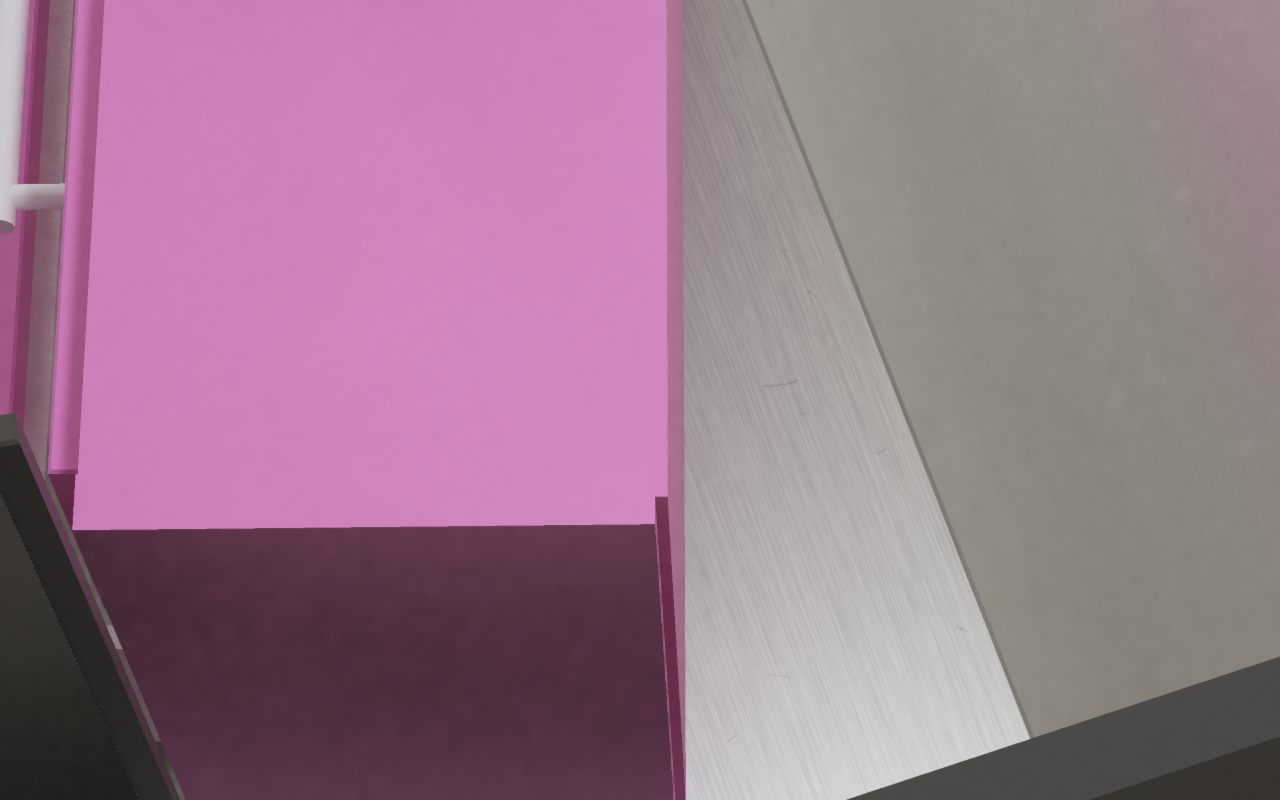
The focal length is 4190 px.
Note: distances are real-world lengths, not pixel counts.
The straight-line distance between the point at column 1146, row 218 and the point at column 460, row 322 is 21.2 inches.
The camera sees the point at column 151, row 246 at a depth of 47.0 inches.
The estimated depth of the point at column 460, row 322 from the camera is 46.5 inches.
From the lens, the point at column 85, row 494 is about 45.8 inches away.
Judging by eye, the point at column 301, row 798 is 54.5 inches from the camera.
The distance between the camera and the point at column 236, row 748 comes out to 52.6 inches.
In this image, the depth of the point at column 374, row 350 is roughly 46.4 inches.
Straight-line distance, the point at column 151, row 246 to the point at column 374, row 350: 2.9 inches.
